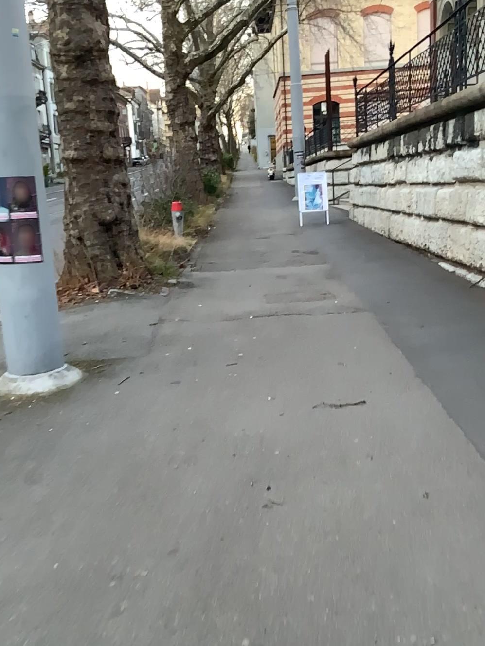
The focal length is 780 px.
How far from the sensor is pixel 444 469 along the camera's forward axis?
12.1 feet

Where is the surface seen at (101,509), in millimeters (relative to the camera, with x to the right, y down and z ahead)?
(-640, 853, 3519)

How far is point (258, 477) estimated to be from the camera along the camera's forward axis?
373 centimetres

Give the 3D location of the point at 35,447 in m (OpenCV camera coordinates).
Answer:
(-1.17, 0.71, 4.38)

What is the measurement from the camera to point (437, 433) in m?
4.13

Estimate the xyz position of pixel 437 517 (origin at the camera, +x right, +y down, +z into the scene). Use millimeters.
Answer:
(802, 802, 3213)

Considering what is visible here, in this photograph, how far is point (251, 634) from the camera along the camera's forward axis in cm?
252

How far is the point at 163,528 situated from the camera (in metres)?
3.29

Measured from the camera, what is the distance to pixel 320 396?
484 cm

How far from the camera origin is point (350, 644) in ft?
7.94

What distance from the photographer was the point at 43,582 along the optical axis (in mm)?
2944

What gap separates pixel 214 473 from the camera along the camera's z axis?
382cm
